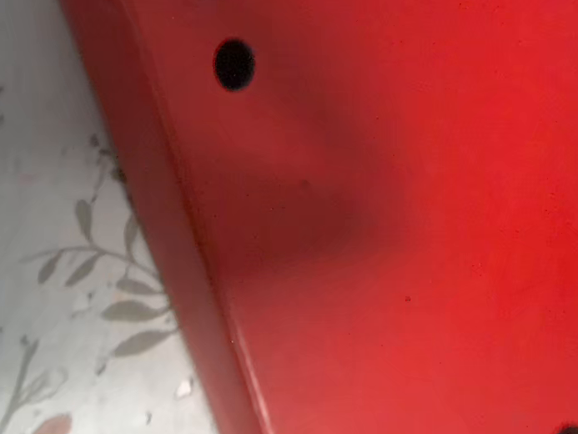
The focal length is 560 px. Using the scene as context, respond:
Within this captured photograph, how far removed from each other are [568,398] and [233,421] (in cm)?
13.3

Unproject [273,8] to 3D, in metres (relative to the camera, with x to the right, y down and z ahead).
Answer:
(-0.003, -0.034, 0.094)

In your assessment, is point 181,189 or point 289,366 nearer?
point 181,189

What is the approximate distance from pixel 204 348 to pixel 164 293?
1.3cm

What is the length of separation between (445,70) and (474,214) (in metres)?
0.04

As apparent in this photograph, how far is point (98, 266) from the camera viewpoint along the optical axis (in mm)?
104

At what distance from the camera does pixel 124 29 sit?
0.265 ft

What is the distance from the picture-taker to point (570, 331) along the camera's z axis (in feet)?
0.64

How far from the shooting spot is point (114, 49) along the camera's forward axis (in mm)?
84

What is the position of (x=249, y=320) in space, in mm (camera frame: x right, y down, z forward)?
(-7, 16, 103)

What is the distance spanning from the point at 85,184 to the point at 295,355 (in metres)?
0.05

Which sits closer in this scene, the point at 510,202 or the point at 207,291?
the point at 207,291

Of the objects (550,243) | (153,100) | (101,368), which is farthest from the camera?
(550,243)

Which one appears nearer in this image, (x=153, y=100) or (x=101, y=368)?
(x=153, y=100)

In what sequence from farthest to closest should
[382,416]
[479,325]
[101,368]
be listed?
[479,325] → [382,416] → [101,368]

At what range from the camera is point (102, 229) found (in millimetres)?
103

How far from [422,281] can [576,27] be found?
9.4cm

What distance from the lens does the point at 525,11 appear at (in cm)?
14.7

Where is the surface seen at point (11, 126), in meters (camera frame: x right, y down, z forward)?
(-0.045, -0.014, 0.089)

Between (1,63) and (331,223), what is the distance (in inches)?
2.54

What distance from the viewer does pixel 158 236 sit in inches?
4.08

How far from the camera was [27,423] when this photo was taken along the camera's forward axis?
10.3 cm

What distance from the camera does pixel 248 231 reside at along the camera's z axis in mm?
99
